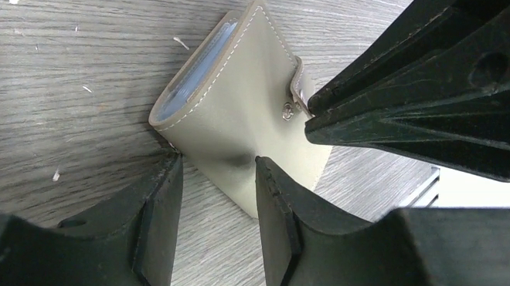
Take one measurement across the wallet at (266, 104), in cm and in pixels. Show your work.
Actual size ≈ 7.1 cm
Opposite edges: (203, 172), (302, 66)
Size in pixels = sqrt((302 - 203)^2 + (172 - 66)^2) = 145 px
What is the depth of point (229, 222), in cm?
18.4
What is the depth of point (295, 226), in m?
0.076
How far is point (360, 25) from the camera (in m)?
0.281
